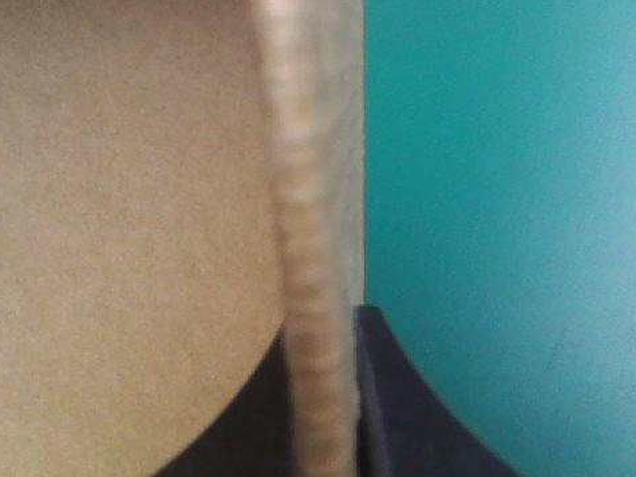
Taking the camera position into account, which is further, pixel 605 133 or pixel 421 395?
pixel 605 133

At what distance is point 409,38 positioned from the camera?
1.600 feet

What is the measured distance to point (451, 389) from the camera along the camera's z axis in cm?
37.6

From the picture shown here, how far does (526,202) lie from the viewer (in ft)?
1.302

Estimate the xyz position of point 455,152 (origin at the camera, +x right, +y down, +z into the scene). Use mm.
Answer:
(91, -57, 432)

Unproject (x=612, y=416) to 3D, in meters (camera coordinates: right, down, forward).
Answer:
(0.145, 0.087, 0.337)

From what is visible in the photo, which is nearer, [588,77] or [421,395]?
[421,395]

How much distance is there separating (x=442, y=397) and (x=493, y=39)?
0.245 metres

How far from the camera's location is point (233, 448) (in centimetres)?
7.7

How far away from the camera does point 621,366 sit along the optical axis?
1.123 feet

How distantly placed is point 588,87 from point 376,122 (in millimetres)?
142

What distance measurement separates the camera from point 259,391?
9.0 cm

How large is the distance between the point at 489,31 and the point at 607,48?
82mm

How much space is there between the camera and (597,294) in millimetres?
360

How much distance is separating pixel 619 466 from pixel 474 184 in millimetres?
174

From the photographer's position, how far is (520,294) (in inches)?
14.90

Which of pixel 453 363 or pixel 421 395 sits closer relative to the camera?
pixel 421 395

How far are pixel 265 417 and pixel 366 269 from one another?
34.7 cm

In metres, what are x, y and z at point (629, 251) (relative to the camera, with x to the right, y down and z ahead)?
(0.169, 0.007, 0.360)

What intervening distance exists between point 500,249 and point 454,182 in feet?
0.183

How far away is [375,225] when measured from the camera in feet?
1.437
